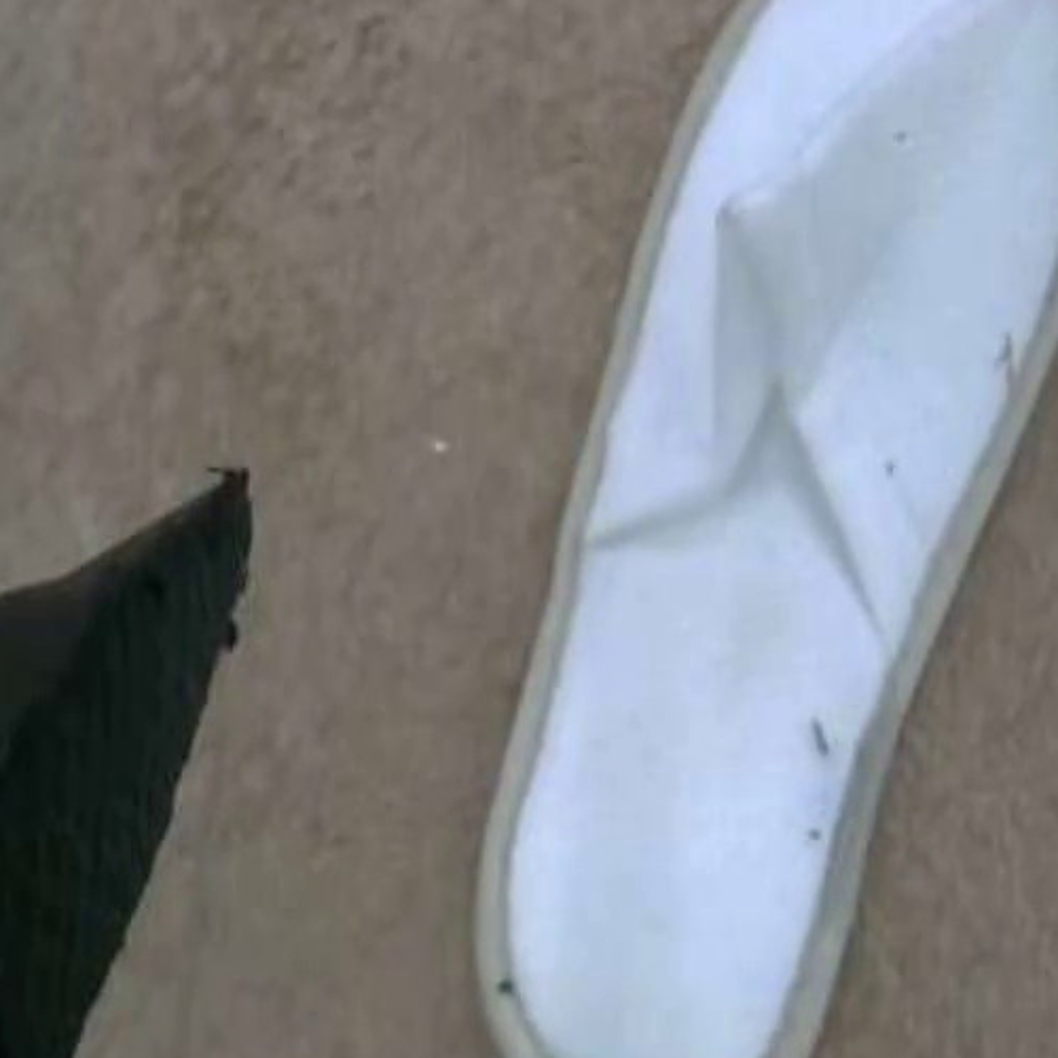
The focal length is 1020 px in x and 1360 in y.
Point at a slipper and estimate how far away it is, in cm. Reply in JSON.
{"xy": [800, 542], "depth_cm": 24.1}
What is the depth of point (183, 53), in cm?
31.6
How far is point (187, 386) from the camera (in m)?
0.289
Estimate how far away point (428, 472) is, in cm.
27.7
